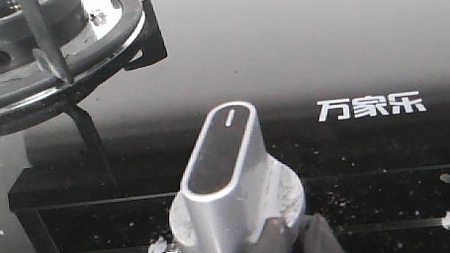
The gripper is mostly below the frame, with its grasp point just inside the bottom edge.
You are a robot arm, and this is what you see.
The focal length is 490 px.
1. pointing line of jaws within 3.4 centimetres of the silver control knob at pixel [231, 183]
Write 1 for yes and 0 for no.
1
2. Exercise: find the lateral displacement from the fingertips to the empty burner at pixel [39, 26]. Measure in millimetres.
Left: 127 millimetres.
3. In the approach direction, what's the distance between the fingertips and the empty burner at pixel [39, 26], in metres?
Around 0.153 metres.
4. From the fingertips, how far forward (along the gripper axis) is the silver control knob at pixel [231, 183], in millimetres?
Around 18 millimetres.
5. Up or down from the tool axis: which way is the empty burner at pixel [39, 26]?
Up.
